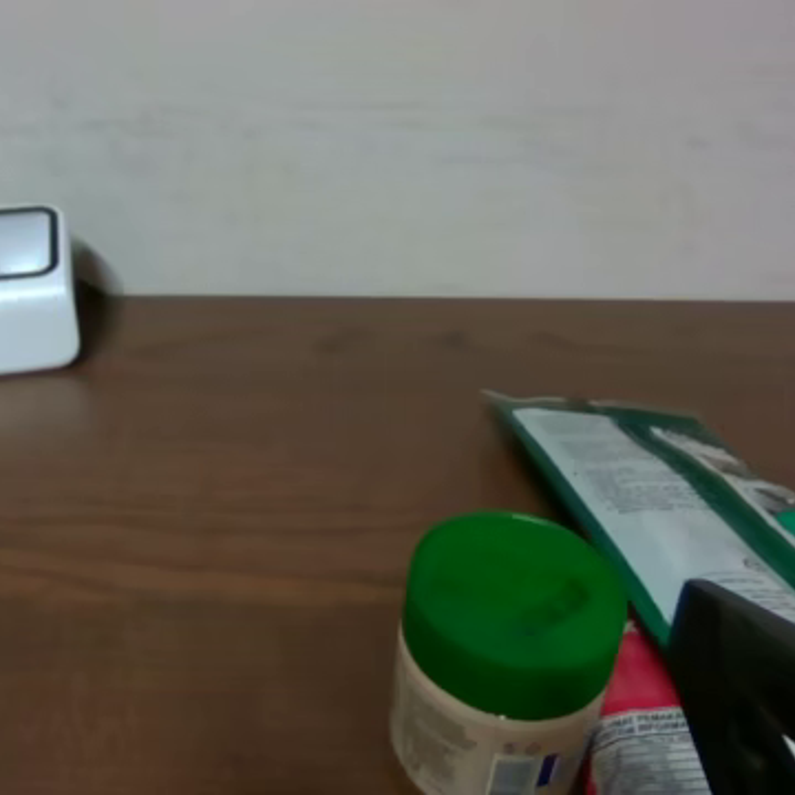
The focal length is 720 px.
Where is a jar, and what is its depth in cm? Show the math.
Location: (513, 599)
Endpoints: (397, 641), (609, 677)
Size in pixels = sqrt((609 - 397)**2 + (677 - 641)**2) = 215 px
Actual size ~ 6.0 cm
Depth = focal length * actual size / size in pixels = 720 * 6.0 / 215 = 20.1 cm
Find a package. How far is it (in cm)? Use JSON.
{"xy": [665, 497], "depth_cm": 31.3}
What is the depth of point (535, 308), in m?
0.590
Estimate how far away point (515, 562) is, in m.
0.224
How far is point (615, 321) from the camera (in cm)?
56.7
